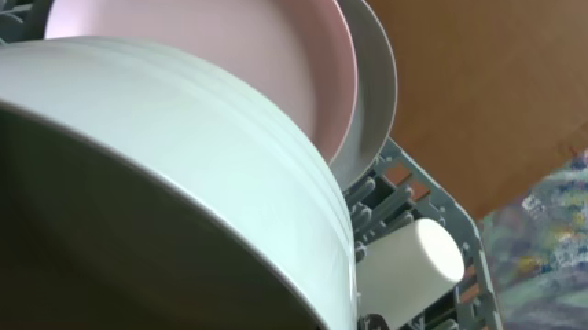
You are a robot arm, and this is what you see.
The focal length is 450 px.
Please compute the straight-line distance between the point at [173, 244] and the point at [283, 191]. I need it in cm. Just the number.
7.3
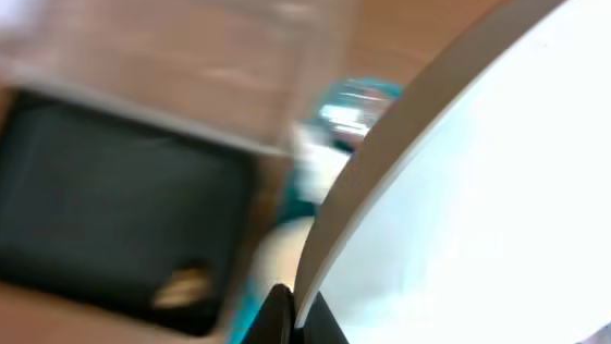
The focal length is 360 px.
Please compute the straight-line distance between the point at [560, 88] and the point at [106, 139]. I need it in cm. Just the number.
39.0
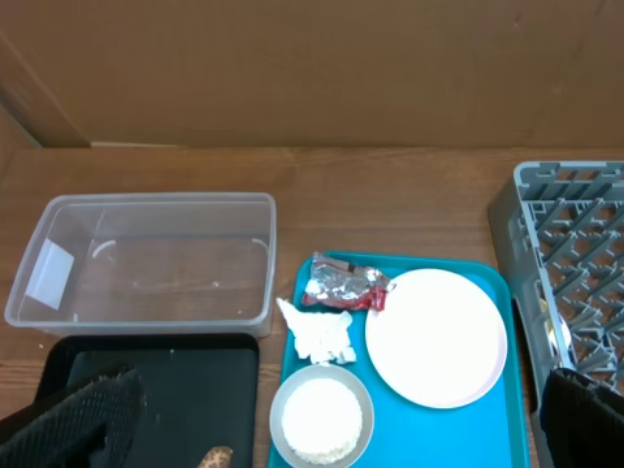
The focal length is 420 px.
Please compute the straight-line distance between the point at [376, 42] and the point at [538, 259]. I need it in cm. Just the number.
35.5
